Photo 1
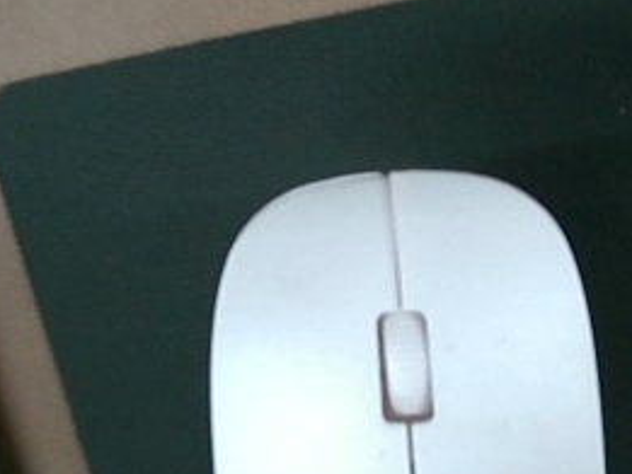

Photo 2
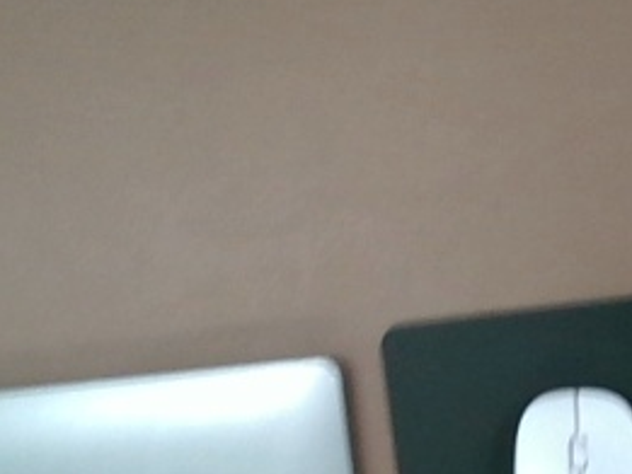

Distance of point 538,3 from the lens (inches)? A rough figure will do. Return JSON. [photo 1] {"estimate_in": 8}
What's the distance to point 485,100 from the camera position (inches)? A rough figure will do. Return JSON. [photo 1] {"estimate_in": 8}
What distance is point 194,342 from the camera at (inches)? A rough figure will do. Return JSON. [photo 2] {"estimate_in": 18}
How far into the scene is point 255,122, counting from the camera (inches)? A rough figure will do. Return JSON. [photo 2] {"estimate_in": 18}
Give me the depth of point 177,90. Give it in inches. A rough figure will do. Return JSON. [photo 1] {"estimate_in": 9}
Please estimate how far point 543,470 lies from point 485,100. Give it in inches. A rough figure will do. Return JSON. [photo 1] {"estimate_in": 4}
